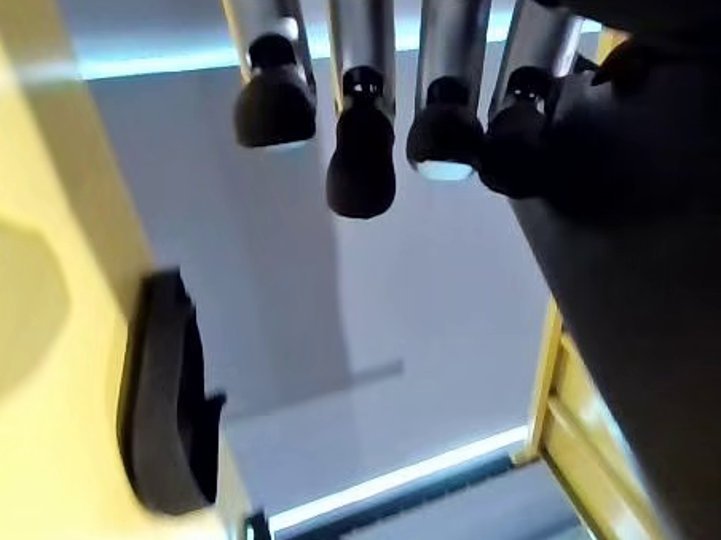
Q1. What is the depth value of point <37, 125>?
A1. Point <37, 125> sits about 38.4 cm away.

Q2. In this picture, how far from the camera is point <712, 271>?
A2. Point <712, 271> sits about 6.1 cm away.

Q3. Need the farther of point <99, 507> and point <390, 387> from the camera.
A3. It's point <390, 387>.

Q4. Point <311, 129> closer than point <150, 352>? (yes/no)
A4. yes

Q5. I want to know how far point <657, 336> is from the camera.
A5. Approximately 6.7 cm.

Q6. Distance from point <37, 125> to point <150, 352>?
A6. My estimate is 20.4 cm.

